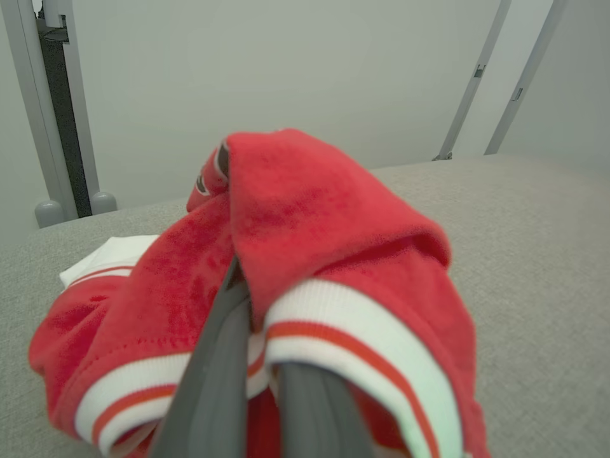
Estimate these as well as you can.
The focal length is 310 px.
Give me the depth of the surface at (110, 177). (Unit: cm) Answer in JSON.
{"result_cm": 48.9}

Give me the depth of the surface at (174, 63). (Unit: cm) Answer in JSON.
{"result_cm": 46.5}

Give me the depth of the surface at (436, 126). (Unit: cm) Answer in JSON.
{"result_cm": 104.8}

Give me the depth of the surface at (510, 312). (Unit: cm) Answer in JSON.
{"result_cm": 21.2}

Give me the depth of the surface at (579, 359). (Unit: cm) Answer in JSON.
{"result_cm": 18.8}

